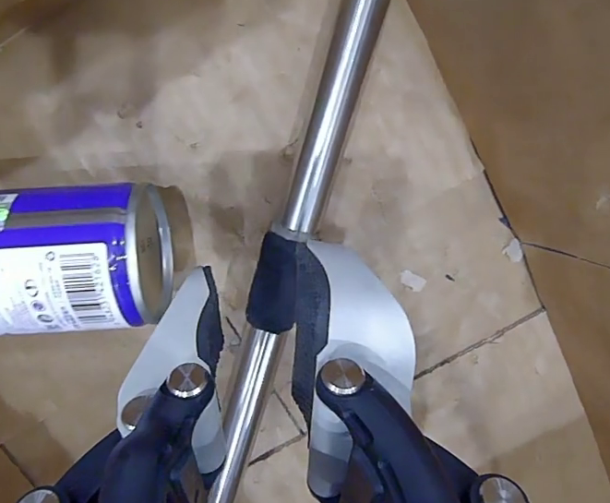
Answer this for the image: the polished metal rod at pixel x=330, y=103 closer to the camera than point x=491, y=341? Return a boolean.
true
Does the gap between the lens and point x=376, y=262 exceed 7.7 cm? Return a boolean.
true
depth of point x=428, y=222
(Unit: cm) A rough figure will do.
17 cm
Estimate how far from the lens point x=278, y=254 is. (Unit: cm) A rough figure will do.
15 cm
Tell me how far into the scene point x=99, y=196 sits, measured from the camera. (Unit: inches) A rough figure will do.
5 in
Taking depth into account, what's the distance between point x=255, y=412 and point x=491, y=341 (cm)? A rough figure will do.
10 cm
